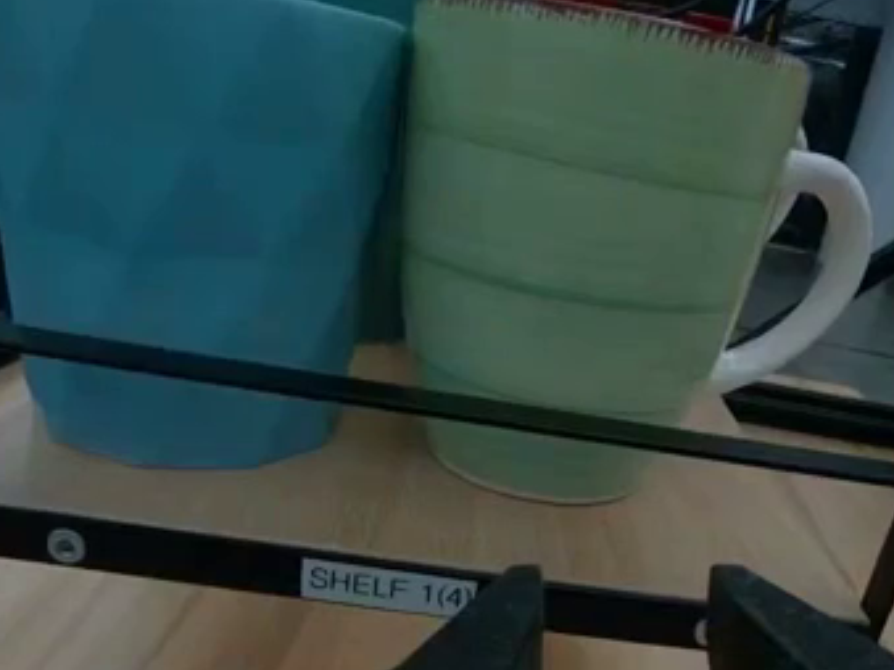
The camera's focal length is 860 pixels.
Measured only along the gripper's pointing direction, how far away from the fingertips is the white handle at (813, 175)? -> 0.129m
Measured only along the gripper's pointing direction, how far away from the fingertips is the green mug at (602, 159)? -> 0.076m
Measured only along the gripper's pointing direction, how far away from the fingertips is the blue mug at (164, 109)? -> 0.070m
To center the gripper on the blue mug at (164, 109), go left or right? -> Left
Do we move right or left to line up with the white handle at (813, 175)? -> Right
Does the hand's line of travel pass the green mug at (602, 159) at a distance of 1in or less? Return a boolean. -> False
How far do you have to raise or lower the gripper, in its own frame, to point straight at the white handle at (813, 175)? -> 0.050m up
